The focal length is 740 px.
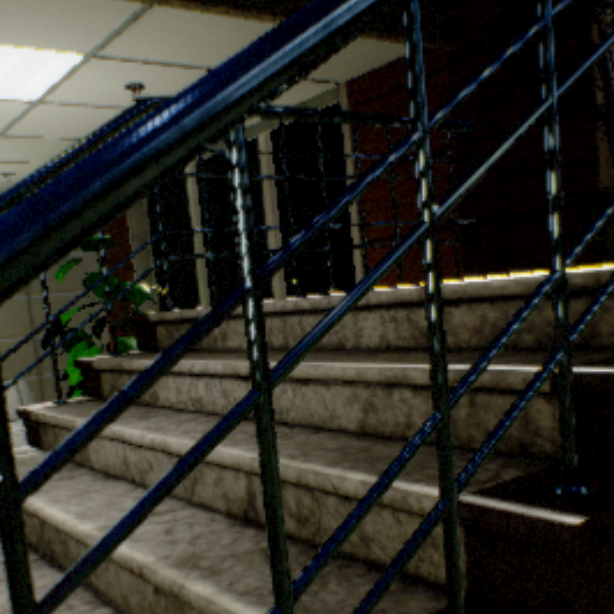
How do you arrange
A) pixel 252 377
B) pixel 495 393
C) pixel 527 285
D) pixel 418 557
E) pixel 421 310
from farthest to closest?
pixel 421 310 → pixel 527 285 → pixel 495 393 → pixel 418 557 → pixel 252 377

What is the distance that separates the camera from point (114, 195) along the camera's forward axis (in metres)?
0.71

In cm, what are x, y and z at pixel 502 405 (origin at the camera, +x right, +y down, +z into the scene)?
(39, 21, 150)

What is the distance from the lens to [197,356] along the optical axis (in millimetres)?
2708

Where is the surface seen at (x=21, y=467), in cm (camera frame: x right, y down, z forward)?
(-108, 62, 269)

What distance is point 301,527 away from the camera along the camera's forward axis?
1588 millimetres

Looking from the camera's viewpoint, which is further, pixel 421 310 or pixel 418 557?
pixel 421 310

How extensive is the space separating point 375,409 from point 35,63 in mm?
3688

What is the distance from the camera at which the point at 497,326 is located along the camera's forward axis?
1.86 metres

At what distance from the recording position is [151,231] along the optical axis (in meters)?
8.91

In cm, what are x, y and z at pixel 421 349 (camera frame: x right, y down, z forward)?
(31, 13, 207)

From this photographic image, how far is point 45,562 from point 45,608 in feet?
5.28

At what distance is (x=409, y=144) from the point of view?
0.99 meters

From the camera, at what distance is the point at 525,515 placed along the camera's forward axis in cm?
109

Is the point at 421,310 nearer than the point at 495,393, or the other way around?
the point at 495,393

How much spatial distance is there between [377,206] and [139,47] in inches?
79.5

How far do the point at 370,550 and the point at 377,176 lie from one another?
79 centimetres

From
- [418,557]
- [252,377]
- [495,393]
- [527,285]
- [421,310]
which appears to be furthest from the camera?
[421,310]

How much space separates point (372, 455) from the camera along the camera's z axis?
1.58m

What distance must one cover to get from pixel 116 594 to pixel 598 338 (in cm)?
128

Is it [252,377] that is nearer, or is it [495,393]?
[252,377]

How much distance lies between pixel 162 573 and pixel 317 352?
1.05m

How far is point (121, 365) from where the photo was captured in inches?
115
